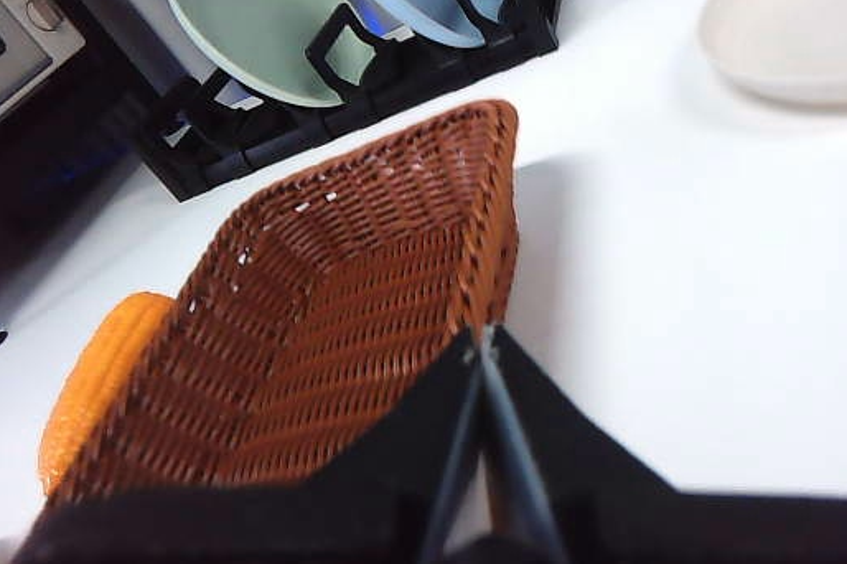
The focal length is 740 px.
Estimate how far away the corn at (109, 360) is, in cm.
42.5
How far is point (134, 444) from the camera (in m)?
0.33
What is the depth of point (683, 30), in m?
0.51
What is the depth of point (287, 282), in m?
0.45
